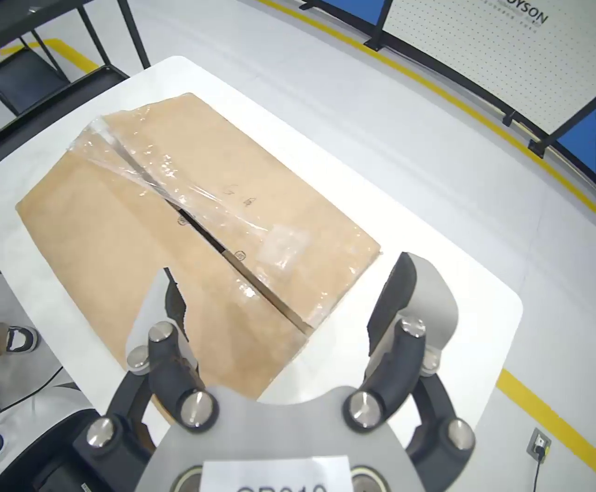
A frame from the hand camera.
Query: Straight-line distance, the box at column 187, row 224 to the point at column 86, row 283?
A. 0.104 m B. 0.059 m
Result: A
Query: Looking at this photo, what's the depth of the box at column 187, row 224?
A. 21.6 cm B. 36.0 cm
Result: A
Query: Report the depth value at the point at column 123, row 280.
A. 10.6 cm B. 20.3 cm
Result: B
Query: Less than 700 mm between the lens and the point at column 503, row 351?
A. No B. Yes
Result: B
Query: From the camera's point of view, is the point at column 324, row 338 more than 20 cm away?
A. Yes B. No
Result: A
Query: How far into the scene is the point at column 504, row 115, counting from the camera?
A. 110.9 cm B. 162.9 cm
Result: B
